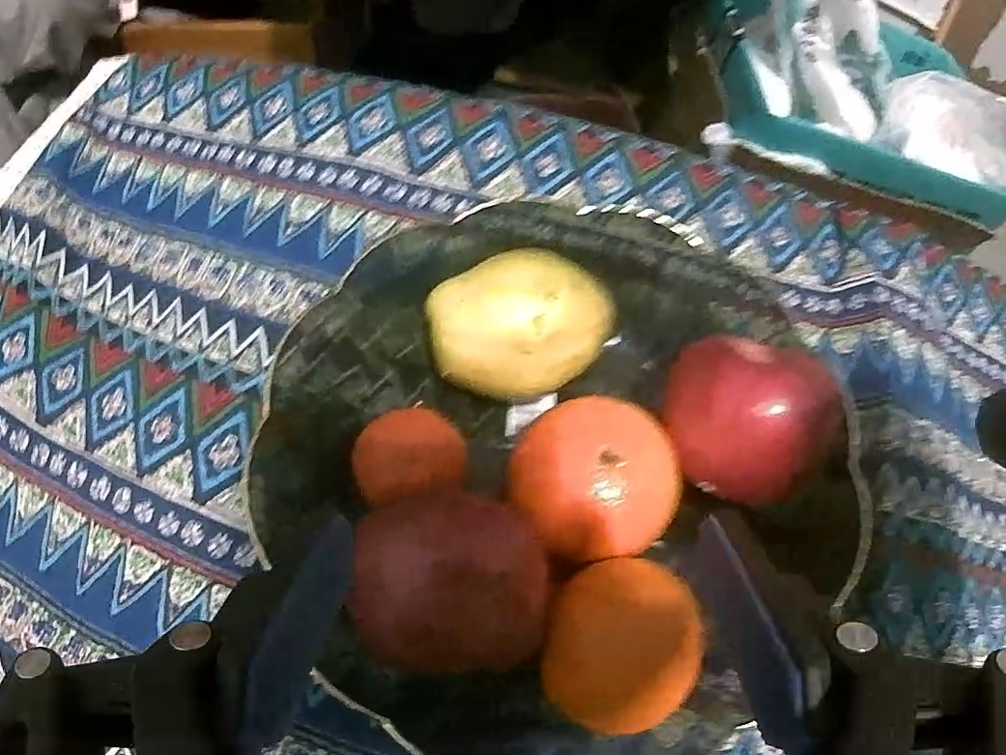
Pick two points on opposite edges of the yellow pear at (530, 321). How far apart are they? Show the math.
Real span ~ 7.9 cm
Edge pixels: (432, 354), (611, 294)
Apparent span = sqrt((611 - 432)**2 + (354 - 294)**2) = 189 px
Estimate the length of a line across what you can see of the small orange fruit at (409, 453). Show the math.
Real span ~ 4.5 cm
Edge pixels: (351, 466), (466, 441)
Apparent span = sqrt((466 - 351)**2 + (466 - 441)**2) = 118 px
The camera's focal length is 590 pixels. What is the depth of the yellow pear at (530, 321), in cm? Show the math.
Distance = focal length * real span / apparent span = 590 * 7.9 / 189 = 24.7 cm
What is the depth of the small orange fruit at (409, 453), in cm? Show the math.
Distance = focal length * real span / apparent span = 590 * 4.5 / 118 = 22.5 cm
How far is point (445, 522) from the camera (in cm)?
17.9
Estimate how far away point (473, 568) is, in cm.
17.2
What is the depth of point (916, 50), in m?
0.556
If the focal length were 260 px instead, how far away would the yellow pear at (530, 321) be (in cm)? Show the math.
Distance = focal length * real span / apparent span = 260 * 7.9 / 189 = 10.9 cm
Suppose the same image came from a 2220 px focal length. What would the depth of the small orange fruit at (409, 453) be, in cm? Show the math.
Distance = focal length * real span / apparent span = 2220 * 4.5 / 118 = 84.7 cm
